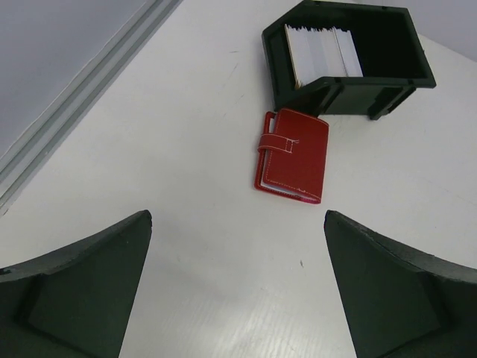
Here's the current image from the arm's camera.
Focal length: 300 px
> Looking at this shot, are the fingertips on the left side of the credit cards? Yes or no?
yes
> Considering only straight-line distance, is the black box near (350, 92) within 40 cm of the gripper's fingertips? Yes or no?
yes
> Direction to move the card holder near (292, 156) so it's aligned with the gripper (right/left, image frame)?
left
